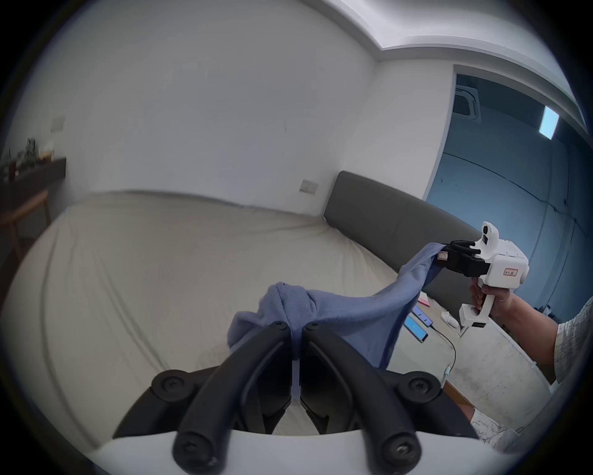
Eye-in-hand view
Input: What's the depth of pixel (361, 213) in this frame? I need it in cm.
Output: 129.2 cm
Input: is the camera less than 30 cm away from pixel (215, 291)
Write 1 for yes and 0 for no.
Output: 0
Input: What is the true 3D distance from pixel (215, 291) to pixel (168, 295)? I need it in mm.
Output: 139 mm
